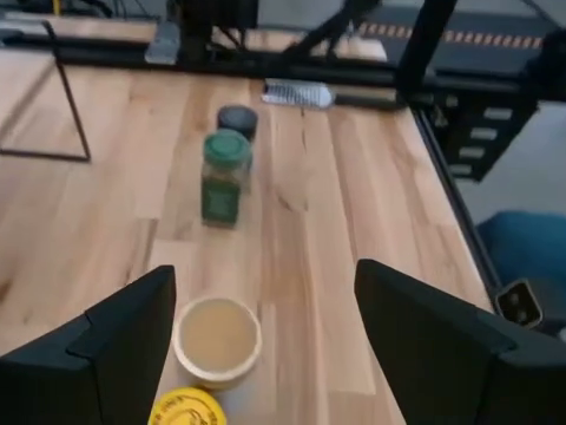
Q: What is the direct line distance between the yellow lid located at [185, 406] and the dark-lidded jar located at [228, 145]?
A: 9.3 inches
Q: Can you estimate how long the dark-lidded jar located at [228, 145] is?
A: 4.3 inches
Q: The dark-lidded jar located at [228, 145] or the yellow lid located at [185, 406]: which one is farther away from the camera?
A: the dark-lidded jar
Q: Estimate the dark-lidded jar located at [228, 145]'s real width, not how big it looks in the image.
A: 1.8 inches
